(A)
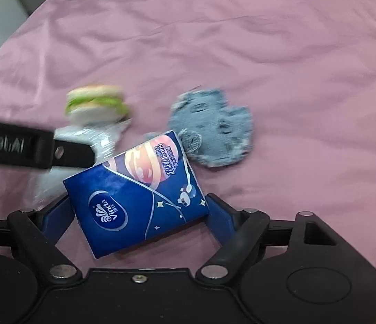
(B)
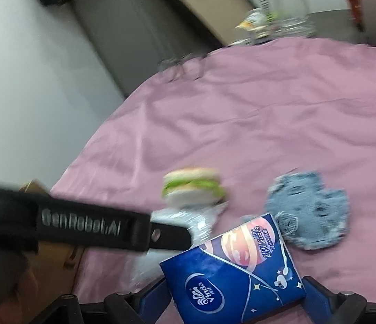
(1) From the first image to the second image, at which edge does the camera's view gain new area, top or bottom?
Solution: Top.
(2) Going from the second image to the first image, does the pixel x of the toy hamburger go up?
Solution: No.
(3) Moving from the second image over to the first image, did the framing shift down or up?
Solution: Down.
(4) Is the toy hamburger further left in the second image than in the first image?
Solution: No.
